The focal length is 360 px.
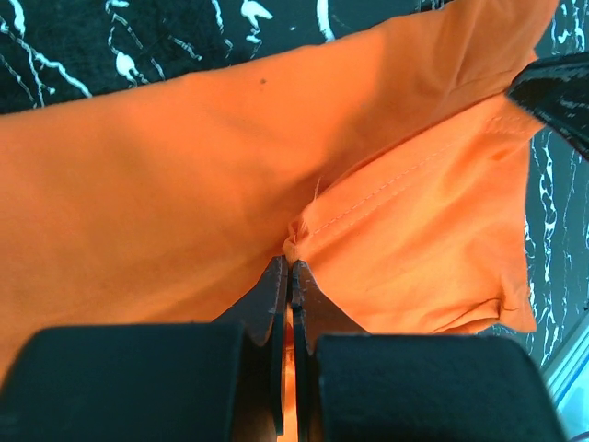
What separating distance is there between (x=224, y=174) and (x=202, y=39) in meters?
0.052

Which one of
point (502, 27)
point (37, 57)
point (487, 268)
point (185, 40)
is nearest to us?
point (37, 57)

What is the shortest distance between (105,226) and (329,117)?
10.4 cm

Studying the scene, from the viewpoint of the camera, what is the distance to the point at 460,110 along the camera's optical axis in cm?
17.0

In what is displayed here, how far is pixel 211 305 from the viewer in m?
0.152

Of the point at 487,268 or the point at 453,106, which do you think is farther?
the point at 487,268

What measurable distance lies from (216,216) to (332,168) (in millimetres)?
62

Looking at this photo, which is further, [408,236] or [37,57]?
[408,236]

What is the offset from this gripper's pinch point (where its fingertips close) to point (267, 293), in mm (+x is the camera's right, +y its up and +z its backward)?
(-6, -1, 44)

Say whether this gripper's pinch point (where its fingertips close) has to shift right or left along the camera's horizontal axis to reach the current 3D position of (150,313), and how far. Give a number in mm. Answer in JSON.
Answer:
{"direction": "left", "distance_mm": 54}

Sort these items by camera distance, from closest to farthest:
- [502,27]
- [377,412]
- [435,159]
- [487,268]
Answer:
[377,412] → [435,159] → [502,27] → [487,268]

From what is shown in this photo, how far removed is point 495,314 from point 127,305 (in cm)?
22.8

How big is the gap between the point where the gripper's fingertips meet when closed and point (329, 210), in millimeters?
32

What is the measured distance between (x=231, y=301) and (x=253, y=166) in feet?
0.195

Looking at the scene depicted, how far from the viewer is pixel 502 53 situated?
8.30 inches

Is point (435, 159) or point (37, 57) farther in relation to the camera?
point (435, 159)

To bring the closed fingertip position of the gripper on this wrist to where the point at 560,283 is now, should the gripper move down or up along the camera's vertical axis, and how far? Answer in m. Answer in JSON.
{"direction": "down", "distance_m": 0.048}

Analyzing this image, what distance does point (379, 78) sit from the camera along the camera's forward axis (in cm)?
17.8

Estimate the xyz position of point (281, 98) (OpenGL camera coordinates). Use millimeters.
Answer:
(-6, 52, -149)

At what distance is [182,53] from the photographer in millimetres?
132

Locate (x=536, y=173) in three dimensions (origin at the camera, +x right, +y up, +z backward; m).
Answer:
(0.216, 0.046, -0.319)

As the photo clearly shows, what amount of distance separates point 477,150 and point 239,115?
0.128 m

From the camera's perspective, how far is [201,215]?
14.2cm

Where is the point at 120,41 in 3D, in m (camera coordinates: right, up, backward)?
(-0.060, 0.062, -0.120)

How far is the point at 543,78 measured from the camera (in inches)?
5.40

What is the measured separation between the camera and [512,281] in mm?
242

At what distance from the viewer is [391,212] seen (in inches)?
6.90
